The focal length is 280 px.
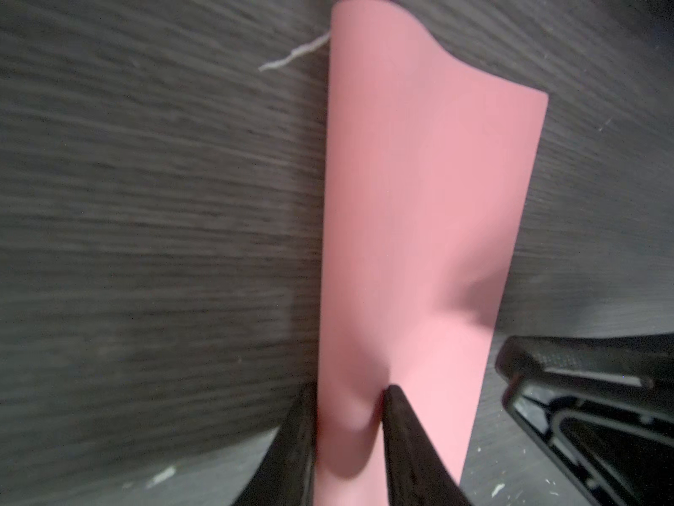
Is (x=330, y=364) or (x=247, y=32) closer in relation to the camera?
(x=247, y=32)

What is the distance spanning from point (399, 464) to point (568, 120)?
0.429 feet

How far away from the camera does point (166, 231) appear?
69mm

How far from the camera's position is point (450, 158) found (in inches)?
3.54

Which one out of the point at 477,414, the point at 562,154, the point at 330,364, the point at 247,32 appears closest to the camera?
the point at 247,32

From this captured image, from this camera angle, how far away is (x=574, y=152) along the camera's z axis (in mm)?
116

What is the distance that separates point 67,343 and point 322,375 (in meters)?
0.064

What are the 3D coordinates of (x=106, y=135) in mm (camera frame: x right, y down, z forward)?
(-48, -23, 59)

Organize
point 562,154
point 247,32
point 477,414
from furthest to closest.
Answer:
point 477,414 → point 562,154 → point 247,32

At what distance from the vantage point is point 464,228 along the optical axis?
3.98 inches

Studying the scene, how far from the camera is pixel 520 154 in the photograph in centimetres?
10.2

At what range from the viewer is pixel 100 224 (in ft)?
0.208

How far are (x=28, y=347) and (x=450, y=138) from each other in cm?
11.9

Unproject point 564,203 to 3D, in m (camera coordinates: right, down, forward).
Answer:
(0.102, -0.021, 0.122)

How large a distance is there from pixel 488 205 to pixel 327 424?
0.295 ft

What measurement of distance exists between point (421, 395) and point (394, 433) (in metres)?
0.049

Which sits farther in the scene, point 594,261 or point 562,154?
point 594,261

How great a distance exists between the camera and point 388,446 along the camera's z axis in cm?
7.9

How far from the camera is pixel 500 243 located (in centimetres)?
11.1

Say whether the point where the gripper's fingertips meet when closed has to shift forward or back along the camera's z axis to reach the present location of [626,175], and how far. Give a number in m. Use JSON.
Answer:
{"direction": "forward", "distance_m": 0.041}

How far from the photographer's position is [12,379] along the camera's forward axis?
6.6 centimetres

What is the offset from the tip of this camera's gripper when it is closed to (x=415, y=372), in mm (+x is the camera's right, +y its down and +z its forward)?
(28, -4, 16)

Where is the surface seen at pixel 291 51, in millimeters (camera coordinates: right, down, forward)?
(-11, -46, 67)

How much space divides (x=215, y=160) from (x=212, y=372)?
0.181 ft

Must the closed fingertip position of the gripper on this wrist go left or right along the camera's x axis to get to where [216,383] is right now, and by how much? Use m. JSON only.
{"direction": "left", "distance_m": 0.037}

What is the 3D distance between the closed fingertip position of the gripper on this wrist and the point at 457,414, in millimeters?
70
